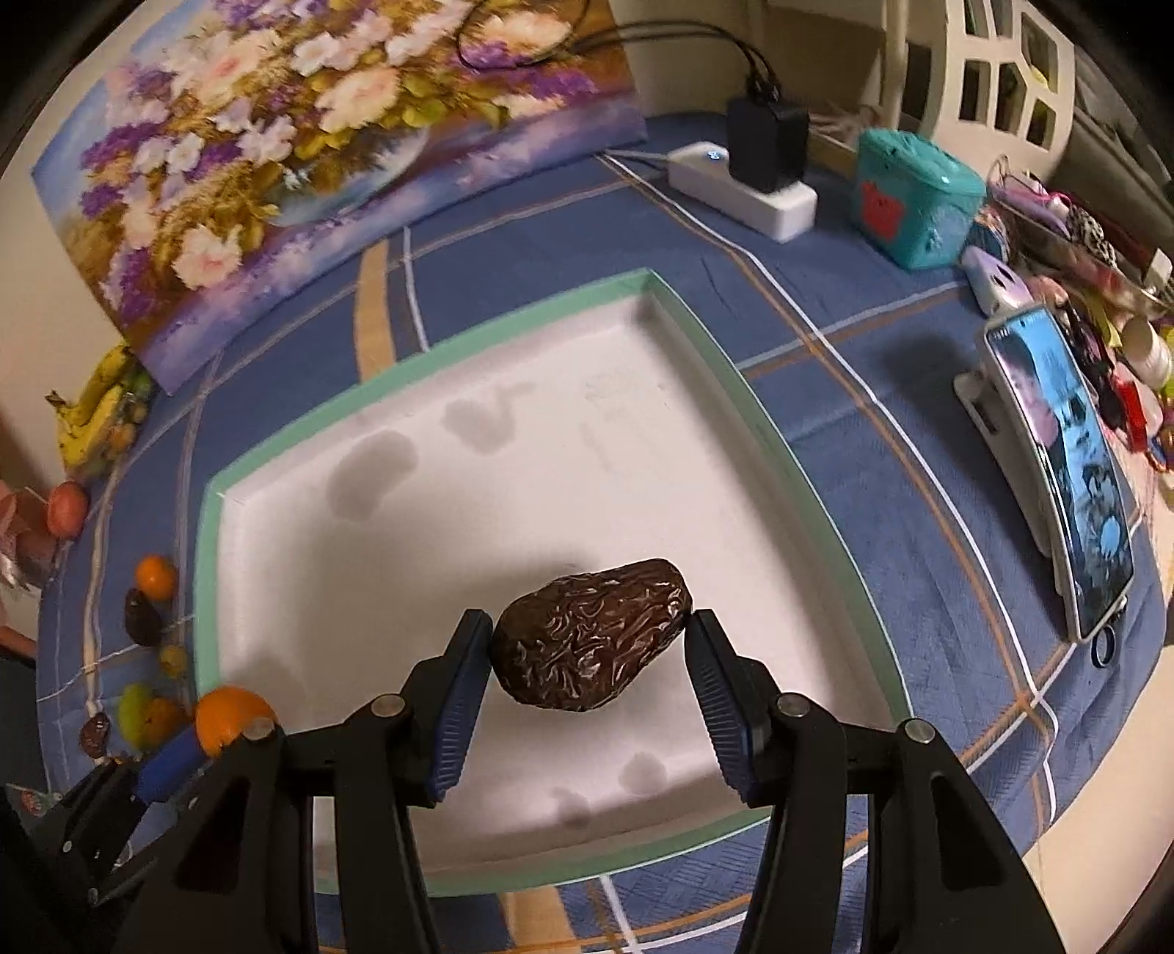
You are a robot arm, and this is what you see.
Compared with the dark brown wrinkled avocado, is the power strip farther from the camera or closer to it?
farther

Would the robot find the dark brown wrinkled avocado narrow enough for its fingers, which open to 23 millimetres?
No

Relative to the photo, should the power strip be pushed down or up so it arrives at the dark brown wrinkled avocado?
down

